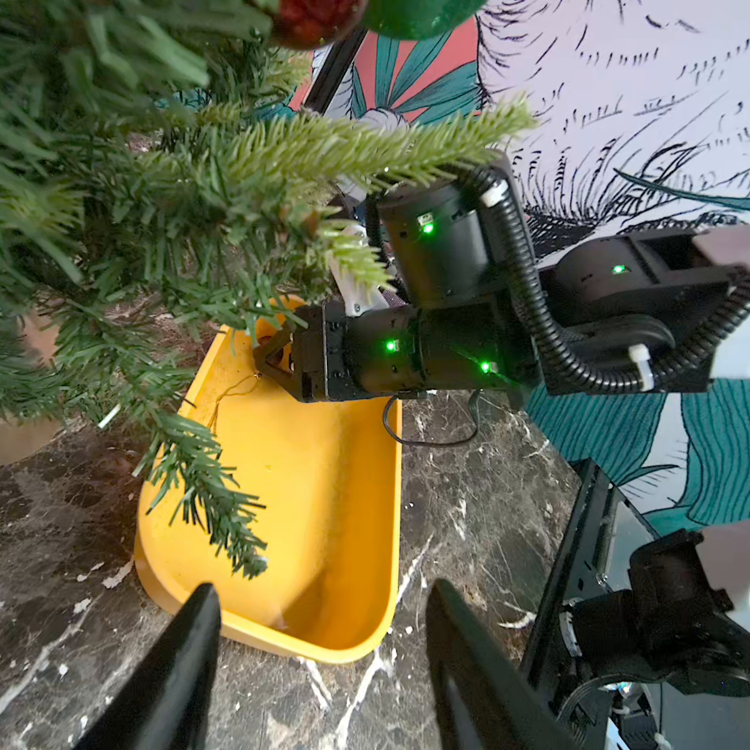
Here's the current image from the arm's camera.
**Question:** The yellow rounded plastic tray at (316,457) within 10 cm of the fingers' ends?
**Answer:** no

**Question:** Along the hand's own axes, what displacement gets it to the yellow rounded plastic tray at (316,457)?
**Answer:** left by 0.4 cm / down by 14.6 cm / forward by 23.2 cm

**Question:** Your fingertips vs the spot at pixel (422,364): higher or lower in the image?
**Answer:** lower

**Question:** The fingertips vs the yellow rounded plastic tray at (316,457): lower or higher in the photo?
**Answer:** lower

